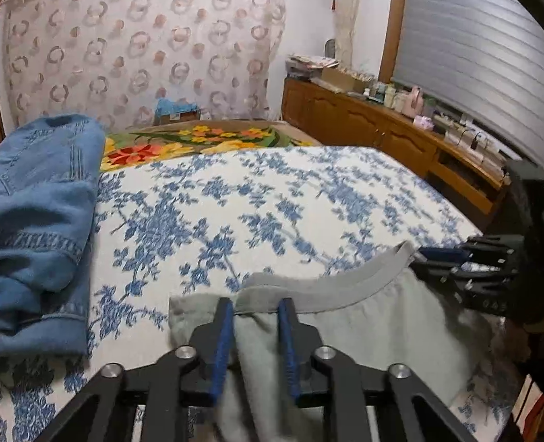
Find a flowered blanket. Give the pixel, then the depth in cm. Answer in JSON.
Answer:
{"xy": [197, 139], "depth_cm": 111.5}

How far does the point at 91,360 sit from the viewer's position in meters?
0.108

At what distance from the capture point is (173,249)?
195 millimetres

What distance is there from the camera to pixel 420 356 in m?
0.133

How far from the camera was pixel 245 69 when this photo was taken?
5.947ft

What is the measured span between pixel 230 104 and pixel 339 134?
935mm

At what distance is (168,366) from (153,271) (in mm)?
128

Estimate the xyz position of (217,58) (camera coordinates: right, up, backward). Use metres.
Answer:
(-0.408, 1.317, -1.662)

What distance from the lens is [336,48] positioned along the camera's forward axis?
176.0cm

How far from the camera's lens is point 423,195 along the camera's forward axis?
0.373 metres

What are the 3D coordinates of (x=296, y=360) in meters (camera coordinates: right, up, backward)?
(0.008, -0.044, -0.071)

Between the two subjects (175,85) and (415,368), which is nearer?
(415,368)

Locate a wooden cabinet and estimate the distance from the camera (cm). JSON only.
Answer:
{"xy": [395, 136], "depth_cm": 133.0}

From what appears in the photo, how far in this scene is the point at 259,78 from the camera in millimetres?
1919

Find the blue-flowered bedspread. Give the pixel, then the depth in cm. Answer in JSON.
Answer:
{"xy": [242, 216], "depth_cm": 24.3}

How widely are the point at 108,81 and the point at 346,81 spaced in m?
1.760

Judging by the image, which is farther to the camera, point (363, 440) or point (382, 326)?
point (382, 326)

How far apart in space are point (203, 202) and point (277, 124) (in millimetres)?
1394

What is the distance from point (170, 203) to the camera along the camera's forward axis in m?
0.244

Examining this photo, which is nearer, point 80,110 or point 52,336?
point 52,336
